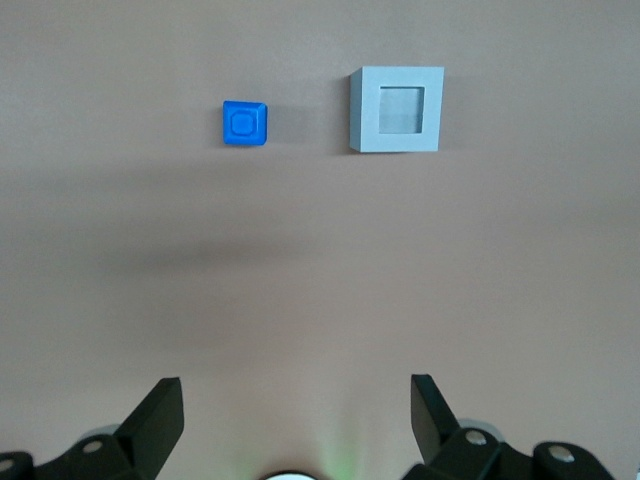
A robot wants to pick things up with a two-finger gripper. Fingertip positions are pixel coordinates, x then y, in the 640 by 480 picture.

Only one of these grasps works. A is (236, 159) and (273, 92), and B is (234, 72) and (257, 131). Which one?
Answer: A

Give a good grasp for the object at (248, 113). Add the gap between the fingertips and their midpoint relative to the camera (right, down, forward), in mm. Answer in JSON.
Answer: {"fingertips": [[217, 121], [275, 125]], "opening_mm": 66, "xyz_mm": [-90, -135, 442]}

